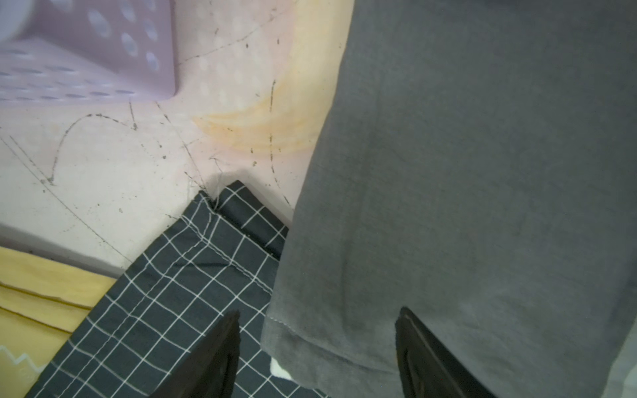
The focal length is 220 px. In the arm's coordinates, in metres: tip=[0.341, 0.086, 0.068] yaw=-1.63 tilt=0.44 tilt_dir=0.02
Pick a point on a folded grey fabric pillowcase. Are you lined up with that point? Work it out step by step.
Folded grey fabric pillowcase: pixel (483, 172)
Spot straight below the gripper: (318, 284)
Offset right in the image ~ 0.092 m
Offset up in the image ~ 0.063 m
Image right, in the arm's axes = (cos(yaw), sin(yaw)) = (cos(-1.63), sin(-1.63)) = (-0.059, -0.998)
Image up, in the arm's axes = (-sin(yaw), cos(yaw)) = (0.998, -0.059)
Move = offset right * image right + offset up * image up = 0.092 * (-0.059, -0.998) + 0.063 * (0.998, -0.059) = (0.057, -0.096) m
Target = tip + move = (0.341, 0.086) + (0.057, -0.096) = (0.398, -0.010) m
Length of the move = sqrt(0.057**2 + (-0.096)**2) = 0.112 m
Lined up (within 0.02 m)? 0.112 >= 0.02, so no
